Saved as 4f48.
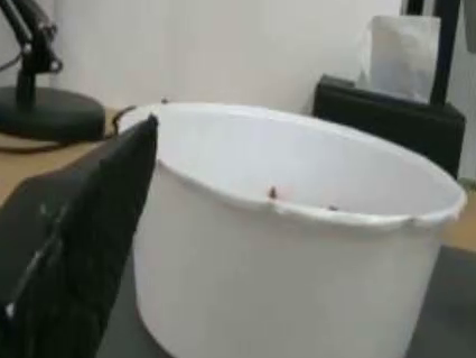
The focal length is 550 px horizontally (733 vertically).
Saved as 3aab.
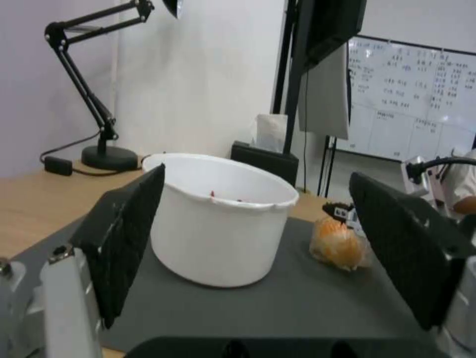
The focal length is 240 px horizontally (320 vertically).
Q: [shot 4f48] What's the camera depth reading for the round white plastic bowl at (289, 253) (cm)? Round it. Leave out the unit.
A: 28
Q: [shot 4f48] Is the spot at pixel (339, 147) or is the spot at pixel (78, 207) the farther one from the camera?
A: spot at pixel (339, 147)
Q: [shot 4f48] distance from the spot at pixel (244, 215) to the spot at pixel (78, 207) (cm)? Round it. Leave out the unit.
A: 18
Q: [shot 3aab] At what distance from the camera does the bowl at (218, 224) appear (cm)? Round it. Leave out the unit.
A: 28
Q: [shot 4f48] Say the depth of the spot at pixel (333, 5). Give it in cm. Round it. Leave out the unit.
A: 81
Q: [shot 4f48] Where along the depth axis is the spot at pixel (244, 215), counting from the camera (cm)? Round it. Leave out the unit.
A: 28
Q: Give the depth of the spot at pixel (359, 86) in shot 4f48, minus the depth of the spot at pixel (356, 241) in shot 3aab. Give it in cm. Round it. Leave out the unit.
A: 34
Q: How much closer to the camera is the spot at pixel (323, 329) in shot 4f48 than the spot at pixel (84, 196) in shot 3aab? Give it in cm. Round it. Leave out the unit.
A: 17
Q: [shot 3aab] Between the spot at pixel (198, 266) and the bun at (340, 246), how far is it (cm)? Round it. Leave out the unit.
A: 24
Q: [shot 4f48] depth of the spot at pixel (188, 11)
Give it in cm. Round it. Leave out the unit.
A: 86
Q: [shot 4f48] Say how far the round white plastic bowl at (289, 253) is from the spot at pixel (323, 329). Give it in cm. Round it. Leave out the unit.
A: 4
